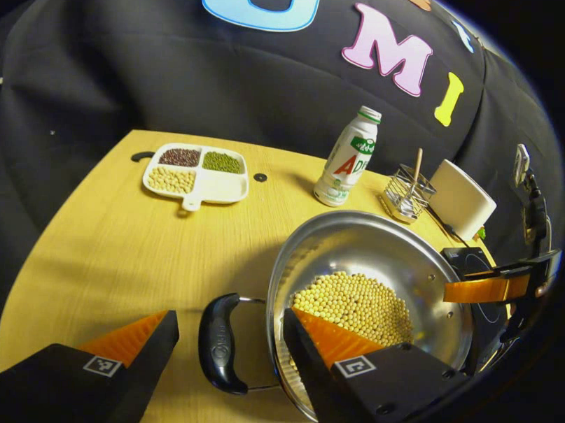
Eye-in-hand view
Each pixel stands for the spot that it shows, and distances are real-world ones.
The point at 323,226 lies at a distance from the point at 183,75 of about 45.1 cm.
The z-distance from the camera to the point at 294,277 is 22.2 cm.
The distance from the point at 264,254 to the point at 294,277 is 5.8 cm.
Taking depth into account, the point at 253,133 and the point at 59,284 are 52.6 cm apart.
Measured from the camera, the point at 323,226 is 23.1 cm away.
Measured from the camera, the point at 253,133 is 52.7 cm away.
The camera sees the point at 264,254 at a depth of 26.5 cm.
The z-distance from the camera to the point at 59,284 is 11.9 cm.
